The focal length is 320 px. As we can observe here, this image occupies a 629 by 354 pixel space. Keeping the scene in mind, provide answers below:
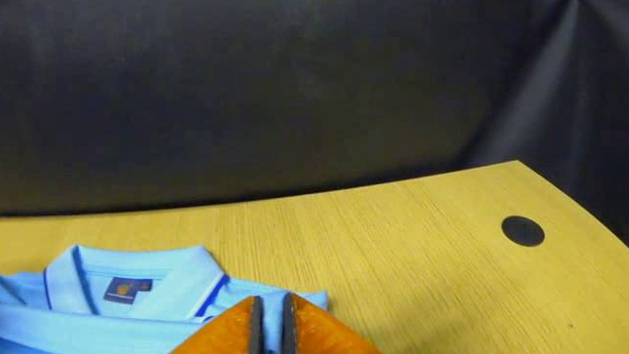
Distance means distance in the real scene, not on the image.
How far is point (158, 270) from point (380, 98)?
11.14 inches

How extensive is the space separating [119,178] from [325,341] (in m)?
0.271

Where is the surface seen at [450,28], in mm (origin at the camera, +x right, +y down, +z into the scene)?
(158, -181, 286)

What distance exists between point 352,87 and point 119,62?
0.218 meters

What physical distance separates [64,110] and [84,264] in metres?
0.168

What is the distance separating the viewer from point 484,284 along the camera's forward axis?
0.216 m

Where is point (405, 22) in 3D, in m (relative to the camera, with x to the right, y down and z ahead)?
(0.097, -0.172, 0.268)

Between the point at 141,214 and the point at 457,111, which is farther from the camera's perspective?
the point at 457,111

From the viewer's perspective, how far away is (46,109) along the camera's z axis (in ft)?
0.659

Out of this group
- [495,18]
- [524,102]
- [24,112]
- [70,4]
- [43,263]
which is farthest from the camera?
[524,102]

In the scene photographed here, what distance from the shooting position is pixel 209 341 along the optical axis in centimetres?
9.4

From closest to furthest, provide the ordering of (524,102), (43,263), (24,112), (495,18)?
(24,112), (43,263), (495,18), (524,102)

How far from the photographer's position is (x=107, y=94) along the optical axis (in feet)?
0.715

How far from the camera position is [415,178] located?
36.7cm

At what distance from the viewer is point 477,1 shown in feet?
0.906

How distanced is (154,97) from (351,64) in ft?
0.607

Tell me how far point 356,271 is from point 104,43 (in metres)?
0.300

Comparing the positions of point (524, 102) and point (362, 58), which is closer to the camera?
point (362, 58)

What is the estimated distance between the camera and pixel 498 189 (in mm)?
338

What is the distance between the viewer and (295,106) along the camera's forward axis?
0.284 m

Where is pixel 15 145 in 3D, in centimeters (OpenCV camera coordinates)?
(-30.2, -3.1, 20.4)

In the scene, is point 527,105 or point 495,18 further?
point 527,105

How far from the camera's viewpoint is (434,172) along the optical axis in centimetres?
40.1
